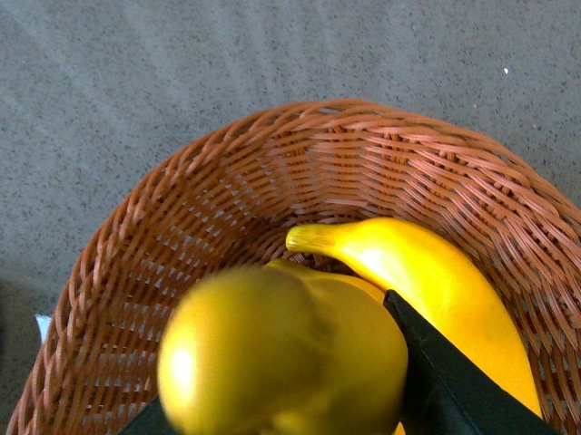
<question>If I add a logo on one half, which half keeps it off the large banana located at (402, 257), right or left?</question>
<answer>left</answer>
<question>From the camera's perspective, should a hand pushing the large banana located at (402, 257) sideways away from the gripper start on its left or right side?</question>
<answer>left</answer>
